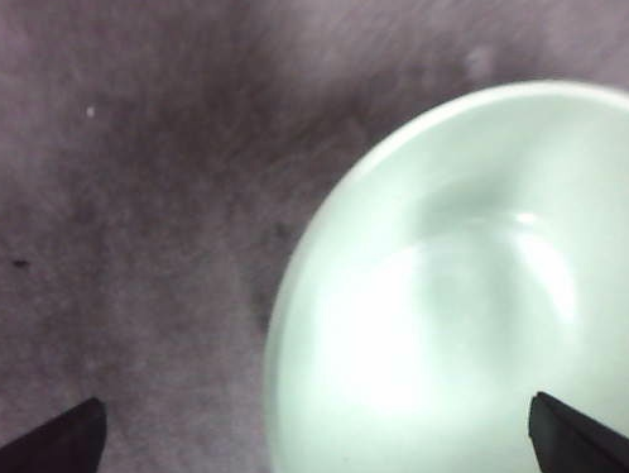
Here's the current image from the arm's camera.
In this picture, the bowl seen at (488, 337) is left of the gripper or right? Right.
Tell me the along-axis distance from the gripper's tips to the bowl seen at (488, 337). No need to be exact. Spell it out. Six centimetres.
